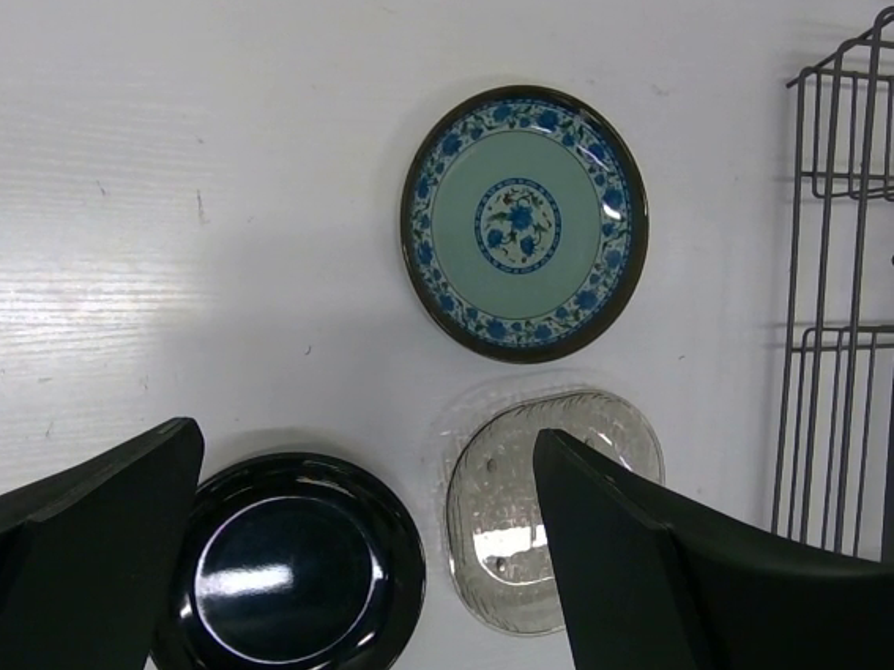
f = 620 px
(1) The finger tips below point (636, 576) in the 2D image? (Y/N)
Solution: N
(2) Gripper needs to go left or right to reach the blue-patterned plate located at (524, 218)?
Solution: right
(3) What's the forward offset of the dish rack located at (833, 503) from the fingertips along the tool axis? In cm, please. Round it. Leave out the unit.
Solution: 12
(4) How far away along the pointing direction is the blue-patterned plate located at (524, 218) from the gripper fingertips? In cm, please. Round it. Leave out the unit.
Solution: 21
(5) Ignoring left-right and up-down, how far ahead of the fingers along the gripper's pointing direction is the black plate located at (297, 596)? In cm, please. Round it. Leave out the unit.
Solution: 3
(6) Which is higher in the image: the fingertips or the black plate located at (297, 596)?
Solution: the fingertips
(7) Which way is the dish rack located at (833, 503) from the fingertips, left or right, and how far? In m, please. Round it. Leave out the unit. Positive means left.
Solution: -0.32
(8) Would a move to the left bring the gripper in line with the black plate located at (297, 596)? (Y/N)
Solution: Y
